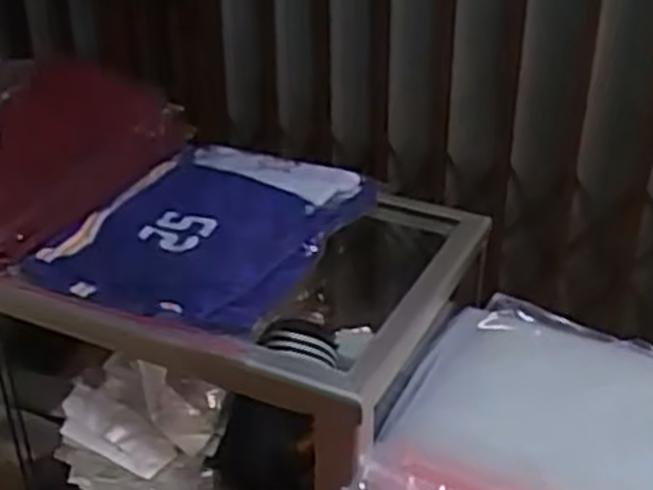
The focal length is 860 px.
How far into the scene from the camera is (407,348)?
0.84m

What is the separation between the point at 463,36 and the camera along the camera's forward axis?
1.49 meters

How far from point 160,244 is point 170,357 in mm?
133

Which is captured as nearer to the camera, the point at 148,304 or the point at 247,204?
the point at 148,304

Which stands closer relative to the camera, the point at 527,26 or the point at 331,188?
the point at 331,188

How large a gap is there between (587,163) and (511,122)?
0.21 meters

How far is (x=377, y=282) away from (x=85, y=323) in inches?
26.63

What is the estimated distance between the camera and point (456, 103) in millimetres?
1596

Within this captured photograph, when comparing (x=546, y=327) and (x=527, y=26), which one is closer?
(x=546, y=327)

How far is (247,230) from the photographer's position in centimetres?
94.5

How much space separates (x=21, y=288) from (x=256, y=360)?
0.25 metres

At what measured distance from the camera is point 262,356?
0.79 metres

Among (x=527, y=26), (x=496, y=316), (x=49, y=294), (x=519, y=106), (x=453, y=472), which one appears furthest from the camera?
(x=519, y=106)

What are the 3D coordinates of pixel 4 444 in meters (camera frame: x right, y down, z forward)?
(-0.450, 0.279, 1.218)

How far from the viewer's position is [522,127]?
1.79 m

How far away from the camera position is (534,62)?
5.488 ft

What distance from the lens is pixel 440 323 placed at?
0.90 meters

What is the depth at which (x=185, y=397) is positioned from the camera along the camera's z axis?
3.045 feet

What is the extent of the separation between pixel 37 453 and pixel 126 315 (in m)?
0.45

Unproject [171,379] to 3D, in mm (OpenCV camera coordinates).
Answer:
(-164, 143, 920)

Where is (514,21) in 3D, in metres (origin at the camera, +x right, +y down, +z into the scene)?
(0.337, -0.403, 1.538)

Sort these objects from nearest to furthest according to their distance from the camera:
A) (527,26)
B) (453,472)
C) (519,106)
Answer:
1. (453,472)
2. (527,26)
3. (519,106)

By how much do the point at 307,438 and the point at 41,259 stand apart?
329mm
